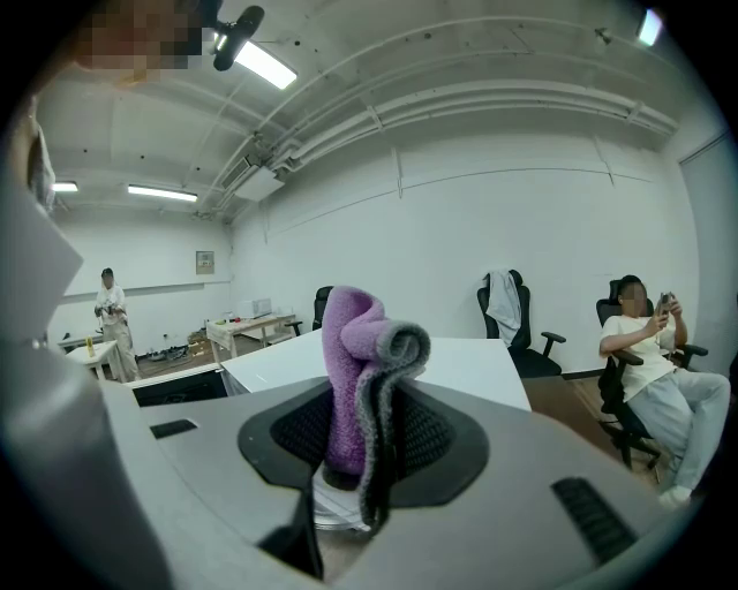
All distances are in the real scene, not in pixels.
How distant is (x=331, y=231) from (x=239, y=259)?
2.952m

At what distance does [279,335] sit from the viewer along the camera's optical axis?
2.790m

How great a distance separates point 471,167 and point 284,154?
227.9 cm

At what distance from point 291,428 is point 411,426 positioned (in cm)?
6.0

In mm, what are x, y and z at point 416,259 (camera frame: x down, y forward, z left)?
(-341, 1763, -493)

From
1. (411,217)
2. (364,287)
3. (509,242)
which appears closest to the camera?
(509,242)

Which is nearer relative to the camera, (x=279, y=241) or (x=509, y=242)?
(x=509, y=242)

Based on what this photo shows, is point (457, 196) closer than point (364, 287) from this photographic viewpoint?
Yes

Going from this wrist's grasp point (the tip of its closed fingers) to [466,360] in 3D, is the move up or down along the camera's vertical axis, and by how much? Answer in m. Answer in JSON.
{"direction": "down", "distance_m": 0.040}

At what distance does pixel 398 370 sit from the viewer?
88 millimetres

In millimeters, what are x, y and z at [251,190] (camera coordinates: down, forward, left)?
(-1758, 2419, 2023)

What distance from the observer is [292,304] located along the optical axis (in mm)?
2691

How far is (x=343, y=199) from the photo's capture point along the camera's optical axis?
215.2 cm

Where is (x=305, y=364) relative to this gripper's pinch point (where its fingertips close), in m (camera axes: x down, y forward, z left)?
(0.058, 0.141, 0.092)

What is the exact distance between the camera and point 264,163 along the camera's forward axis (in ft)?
6.600

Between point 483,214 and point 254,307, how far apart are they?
3010 mm

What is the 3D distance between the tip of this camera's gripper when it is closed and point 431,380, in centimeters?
11.4

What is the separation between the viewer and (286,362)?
25.9cm

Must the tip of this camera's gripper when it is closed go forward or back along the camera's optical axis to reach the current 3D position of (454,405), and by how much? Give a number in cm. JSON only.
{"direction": "back", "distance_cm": 4.3}

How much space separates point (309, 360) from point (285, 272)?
284.0 centimetres

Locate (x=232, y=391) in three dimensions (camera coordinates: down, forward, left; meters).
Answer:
(0.181, 0.245, 0.251)

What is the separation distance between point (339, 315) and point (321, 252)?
2.402 m

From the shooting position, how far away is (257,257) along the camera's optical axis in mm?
3172

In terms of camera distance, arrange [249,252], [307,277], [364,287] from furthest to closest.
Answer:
1. [249,252]
2. [307,277]
3. [364,287]

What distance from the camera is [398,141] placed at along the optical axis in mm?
1739

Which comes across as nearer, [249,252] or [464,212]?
[464,212]

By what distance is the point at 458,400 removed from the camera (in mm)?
67
